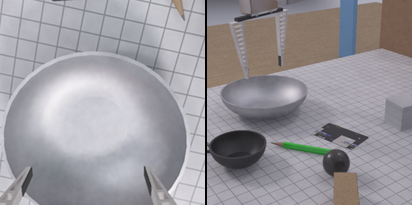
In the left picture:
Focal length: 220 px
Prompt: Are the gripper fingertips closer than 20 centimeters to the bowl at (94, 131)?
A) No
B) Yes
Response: B

